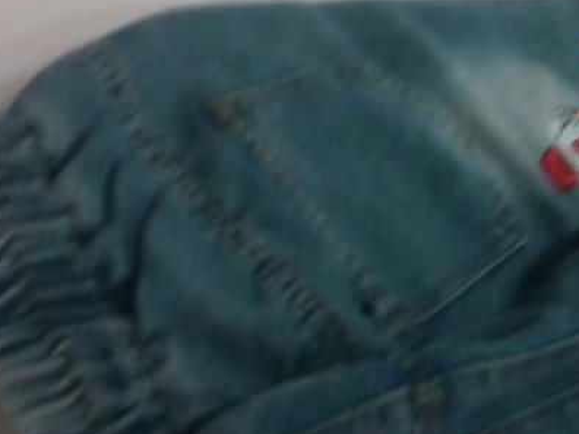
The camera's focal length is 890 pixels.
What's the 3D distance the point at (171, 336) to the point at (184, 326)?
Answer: Approx. 5 millimetres.
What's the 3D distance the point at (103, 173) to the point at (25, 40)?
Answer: Approx. 79 millimetres.
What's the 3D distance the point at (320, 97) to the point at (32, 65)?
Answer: Approx. 113 millimetres.
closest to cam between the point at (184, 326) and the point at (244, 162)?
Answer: The point at (184, 326).
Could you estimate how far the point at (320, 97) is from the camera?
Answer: Approx. 372 millimetres.
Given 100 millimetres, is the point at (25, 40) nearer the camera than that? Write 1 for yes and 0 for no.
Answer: 0
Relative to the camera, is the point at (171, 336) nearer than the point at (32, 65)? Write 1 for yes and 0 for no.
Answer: 1
